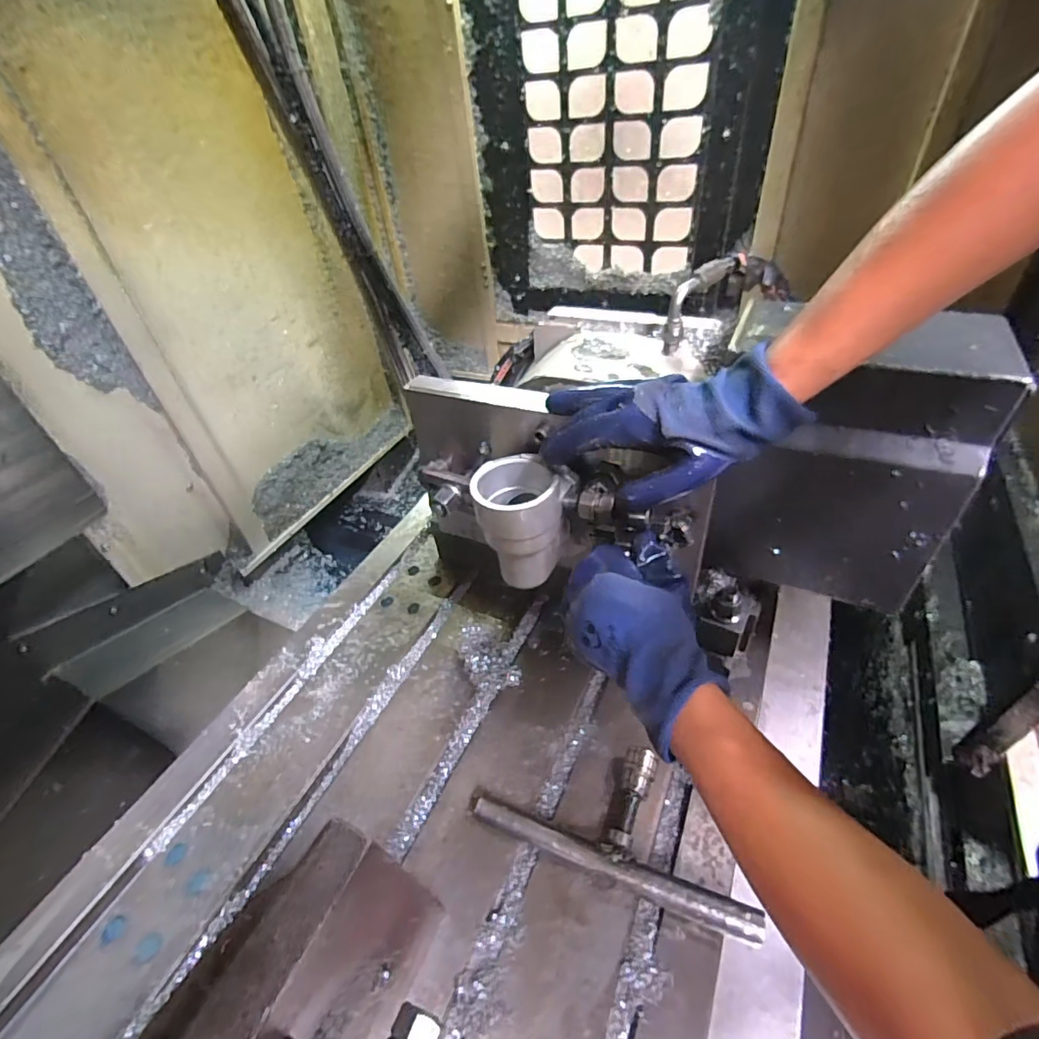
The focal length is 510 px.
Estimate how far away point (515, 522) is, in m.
0.422
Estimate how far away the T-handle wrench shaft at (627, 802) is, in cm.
46.7
